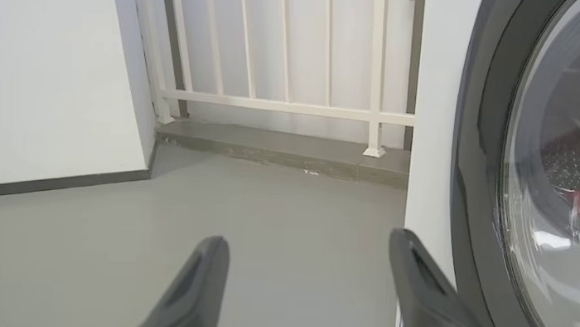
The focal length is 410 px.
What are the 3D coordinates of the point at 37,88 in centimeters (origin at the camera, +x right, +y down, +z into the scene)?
(-81.4, -24.2, 135.3)

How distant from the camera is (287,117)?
5.256 ft

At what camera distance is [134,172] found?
148.2 cm

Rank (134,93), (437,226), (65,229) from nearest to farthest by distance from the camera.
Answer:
(437,226)
(65,229)
(134,93)

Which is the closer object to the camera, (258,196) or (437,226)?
(437,226)

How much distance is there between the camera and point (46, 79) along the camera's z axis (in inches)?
53.17

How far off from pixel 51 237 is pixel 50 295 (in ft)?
0.91

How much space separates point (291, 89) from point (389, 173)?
45.6 cm

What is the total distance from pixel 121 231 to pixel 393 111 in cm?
90.5

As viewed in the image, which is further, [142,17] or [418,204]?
[142,17]

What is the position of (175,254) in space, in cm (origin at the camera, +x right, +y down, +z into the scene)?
(-28.6, 22.7, 102.8)

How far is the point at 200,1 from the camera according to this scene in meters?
1.52

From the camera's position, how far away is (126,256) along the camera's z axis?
1.03 meters

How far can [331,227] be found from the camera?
1.12m

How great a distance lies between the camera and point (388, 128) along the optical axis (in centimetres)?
140.4

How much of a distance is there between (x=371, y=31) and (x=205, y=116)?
2.835 feet

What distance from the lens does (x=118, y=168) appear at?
1.48 meters

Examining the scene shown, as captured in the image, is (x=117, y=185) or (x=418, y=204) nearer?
(x=418, y=204)

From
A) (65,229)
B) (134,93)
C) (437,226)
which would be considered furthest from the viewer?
(134,93)

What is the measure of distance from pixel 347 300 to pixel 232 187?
2.220ft

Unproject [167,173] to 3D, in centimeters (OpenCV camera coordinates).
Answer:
(-45.3, 4.0, 153.5)

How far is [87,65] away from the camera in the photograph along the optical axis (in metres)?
1.36

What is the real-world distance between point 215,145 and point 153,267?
72.2cm
